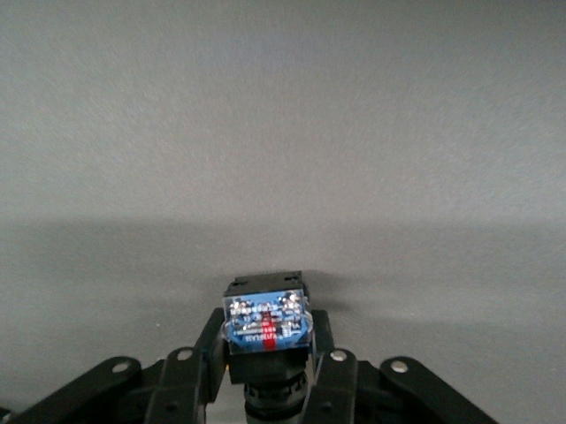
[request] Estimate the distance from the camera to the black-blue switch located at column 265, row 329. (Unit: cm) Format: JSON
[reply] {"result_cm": 13.8}
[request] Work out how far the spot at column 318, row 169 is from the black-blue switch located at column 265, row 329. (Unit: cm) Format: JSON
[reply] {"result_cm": 7.9}
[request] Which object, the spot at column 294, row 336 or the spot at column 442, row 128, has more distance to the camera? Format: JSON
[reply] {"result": "spot at column 442, row 128"}
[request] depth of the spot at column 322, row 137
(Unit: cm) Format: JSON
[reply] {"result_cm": 16.7}
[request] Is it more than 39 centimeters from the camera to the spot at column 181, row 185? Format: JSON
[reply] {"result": false}
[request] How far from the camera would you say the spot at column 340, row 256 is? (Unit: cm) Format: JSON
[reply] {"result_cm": 17.3}
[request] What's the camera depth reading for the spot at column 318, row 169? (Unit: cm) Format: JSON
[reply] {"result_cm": 16.9}
